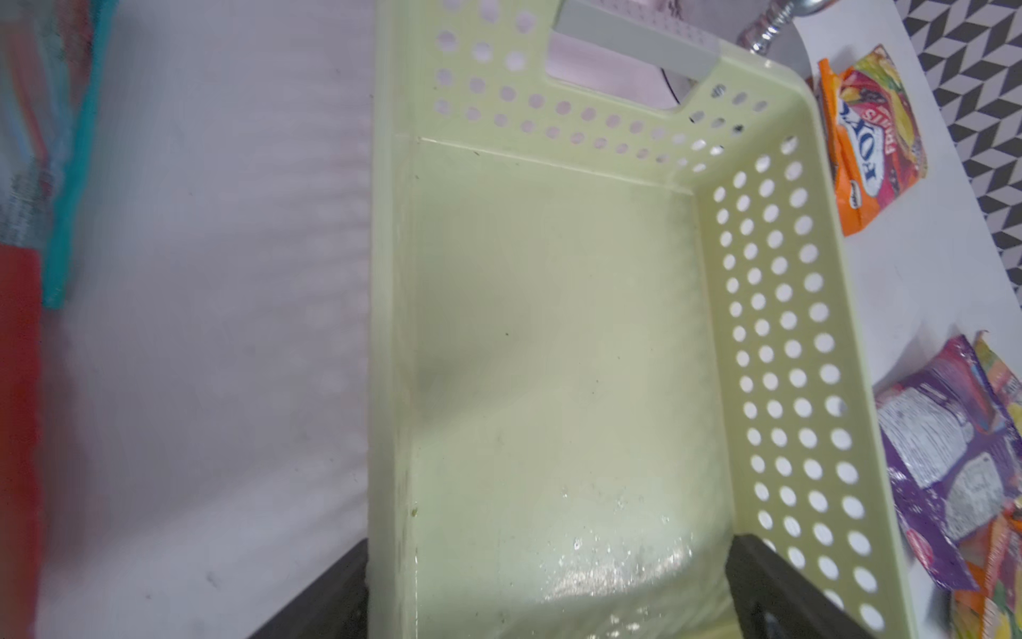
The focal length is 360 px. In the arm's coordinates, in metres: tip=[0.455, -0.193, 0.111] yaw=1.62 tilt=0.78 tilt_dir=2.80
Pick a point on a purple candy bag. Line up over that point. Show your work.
Purple candy bag: pixel (953, 442)
Going straight down, the gripper lands at: (475, 492)
Offset right in the picture ≈ 0.391 m
Offset up in the picture ≈ 0.017 m
Picture right, in the arm's axes = (cos(yaw), sin(yaw)) = (cos(1.62), sin(1.62)) = (-0.049, 0.999)
Picture up, in the arm's axes = (-sin(yaw), cos(yaw)) = (-0.999, -0.049)
Move = offset right · picture right + offset up · picture up = 0.391 · (-0.049, 0.999) + 0.017 · (-0.999, -0.049) = (-0.036, 0.390) m
Goal = tip + move = (0.455, -0.193) + (-0.036, 0.390) = (0.419, 0.197) m
Length of the move = √((-0.036)² + 0.390²) = 0.392 m
Already lined up (within 0.02 m)? 0.392 ≥ 0.02, so no
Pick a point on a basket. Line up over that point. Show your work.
Basket: pixel (623, 398)
Going straight down, the gripper lands at: (475, 492)
Offset right in the picture ≈ 0.083 m
Offset up in the picture ≈ 0.043 m
Picture right, in the arm's axes = (cos(yaw), sin(yaw)) = (cos(1.62), sin(1.62)) = (-0.049, 0.999)
Picture up, in the arm's axes = (-sin(yaw), cos(yaw)) = (-0.999, -0.049)
Move = offset right · picture right + offset up · picture up = 0.083 · (-0.049, 0.999) + 0.043 · (-0.999, -0.049) = (-0.047, 0.081) m
Goal = tip + move = (0.455, -0.193) + (-0.047, 0.081) = (0.408, -0.112) m
Length of the move = √((-0.047)² + 0.081²) = 0.094 m
Already lined up (within 0.02 m)? 0.094 ≥ 0.02, so no
